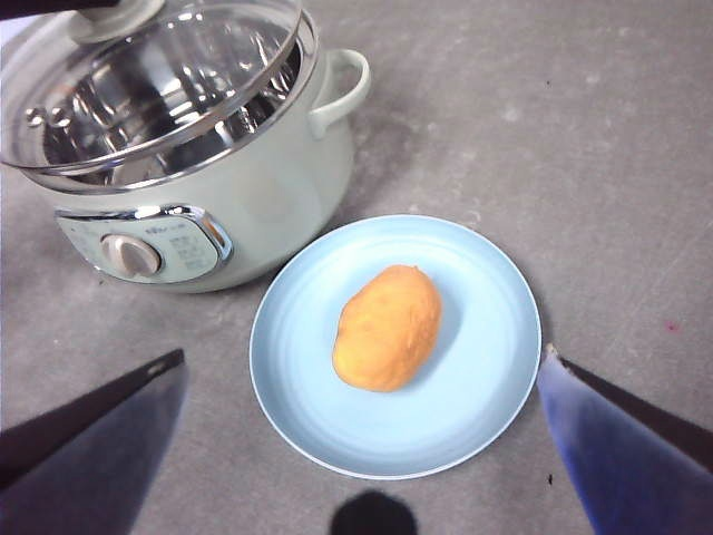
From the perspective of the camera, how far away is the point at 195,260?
350 millimetres

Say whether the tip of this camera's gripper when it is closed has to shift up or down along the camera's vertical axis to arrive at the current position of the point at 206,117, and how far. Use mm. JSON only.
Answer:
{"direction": "up", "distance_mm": 119}

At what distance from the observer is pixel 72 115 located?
16.54 inches

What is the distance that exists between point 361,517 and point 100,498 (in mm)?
239

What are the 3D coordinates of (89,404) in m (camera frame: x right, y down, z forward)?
(-0.053, 0.026, 0.097)

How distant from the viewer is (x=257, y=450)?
33.7cm

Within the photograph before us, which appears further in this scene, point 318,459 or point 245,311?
point 245,311

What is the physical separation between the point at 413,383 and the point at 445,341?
0.04 meters

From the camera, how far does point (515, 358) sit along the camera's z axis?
13.13 inches

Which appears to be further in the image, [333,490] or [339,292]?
[339,292]

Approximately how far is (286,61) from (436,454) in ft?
0.97

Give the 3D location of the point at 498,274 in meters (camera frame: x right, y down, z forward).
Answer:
(0.097, 0.007, 0.365)

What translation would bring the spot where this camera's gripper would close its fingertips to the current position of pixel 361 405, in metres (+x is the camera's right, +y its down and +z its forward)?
(-0.003, 0.068, 0.206)

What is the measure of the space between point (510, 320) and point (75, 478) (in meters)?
0.30

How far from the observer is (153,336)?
16.04 inches

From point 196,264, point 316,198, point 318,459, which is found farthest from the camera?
point 316,198

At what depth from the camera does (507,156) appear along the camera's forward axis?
451mm

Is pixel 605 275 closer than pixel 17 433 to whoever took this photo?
No

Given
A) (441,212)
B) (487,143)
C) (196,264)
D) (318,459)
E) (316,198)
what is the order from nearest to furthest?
(318,459) < (196,264) < (316,198) < (441,212) < (487,143)

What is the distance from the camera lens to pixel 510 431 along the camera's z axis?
0.32 m

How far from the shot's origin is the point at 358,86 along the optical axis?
34.8 centimetres

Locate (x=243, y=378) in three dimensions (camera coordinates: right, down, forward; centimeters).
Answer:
(-9.0, 8.3, 37.1)

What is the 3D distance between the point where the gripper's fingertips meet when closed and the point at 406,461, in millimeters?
202

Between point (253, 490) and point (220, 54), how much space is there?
0.36 metres

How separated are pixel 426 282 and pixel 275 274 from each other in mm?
145

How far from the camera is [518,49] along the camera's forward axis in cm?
53.6

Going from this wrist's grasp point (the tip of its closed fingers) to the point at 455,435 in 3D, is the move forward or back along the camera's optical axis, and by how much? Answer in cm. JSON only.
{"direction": "forward", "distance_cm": 18.2}
